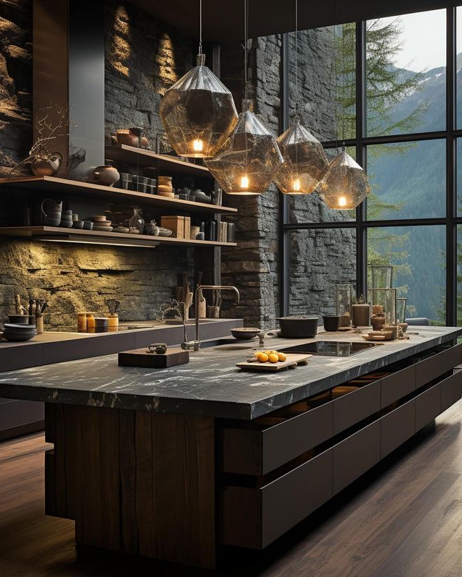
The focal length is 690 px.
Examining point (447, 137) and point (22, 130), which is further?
point (447, 137)

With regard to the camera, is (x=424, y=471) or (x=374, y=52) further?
(x=374, y=52)

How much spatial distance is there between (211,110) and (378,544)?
6.67 ft

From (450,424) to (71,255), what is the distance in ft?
11.5

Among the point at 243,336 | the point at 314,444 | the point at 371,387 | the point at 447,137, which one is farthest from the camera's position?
the point at 447,137

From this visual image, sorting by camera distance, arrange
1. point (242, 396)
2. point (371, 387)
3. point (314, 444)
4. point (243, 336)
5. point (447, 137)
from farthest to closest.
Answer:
point (447, 137) → point (243, 336) → point (371, 387) → point (314, 444) → point (242, 396)

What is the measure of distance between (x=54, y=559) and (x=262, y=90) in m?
6.69

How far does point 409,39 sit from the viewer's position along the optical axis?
8.37 metres

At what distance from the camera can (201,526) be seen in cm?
269

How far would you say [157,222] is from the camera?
735cm

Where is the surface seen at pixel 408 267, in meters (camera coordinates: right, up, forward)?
(2.16, 0.25, 8.38)

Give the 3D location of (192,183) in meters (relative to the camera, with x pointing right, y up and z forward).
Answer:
(-0.44, 1.22, 7.96)

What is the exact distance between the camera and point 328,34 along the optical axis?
341 inches

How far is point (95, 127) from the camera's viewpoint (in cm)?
580

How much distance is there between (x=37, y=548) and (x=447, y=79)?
7100mm

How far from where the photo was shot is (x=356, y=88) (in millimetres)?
8515

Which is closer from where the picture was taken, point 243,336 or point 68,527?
point 68,527

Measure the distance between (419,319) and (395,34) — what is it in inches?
142

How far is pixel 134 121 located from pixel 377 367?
426cm

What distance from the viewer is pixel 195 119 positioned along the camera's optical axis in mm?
3052

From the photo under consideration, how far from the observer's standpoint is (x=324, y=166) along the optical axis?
4462mm

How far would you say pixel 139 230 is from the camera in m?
6.36

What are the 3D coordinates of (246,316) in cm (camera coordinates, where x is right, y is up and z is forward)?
(20, -34, 852)
